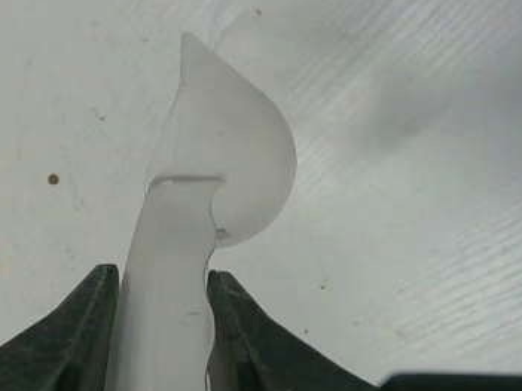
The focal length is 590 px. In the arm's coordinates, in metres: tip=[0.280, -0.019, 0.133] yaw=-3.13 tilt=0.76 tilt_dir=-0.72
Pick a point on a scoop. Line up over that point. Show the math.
Scoop: at (223, 167)
Spot straight below the gripper: (232, 233)
Error right in the image: about -0.003 m
Error up in the image: about 0.020 m
Image right, in the arm's axes = (cos(yaw), sin(yaw)) = (cos(-3.13), sin(-3.13)) = (-1.000, -0.012)
Image up, in the arm's axes = (-sin(yaw), cos(yaw)) = (0.012, -1.000)
Move = error right * image right + error up * image up = -0.003 * (-1.000, -0.012) + 0.020 * (0.012, -1.000) = (0.003, -0.020) m
Target = tip + move = (0.280, -0.019) + (0.003, -0.020) = (0.283, -0.039) m
Length of the move = sqrt(0.003^2 + (-0.020)^2) = 0.02022 m
Lined up already (within 0.02 m)? 0.02022 >= 0.02, so no
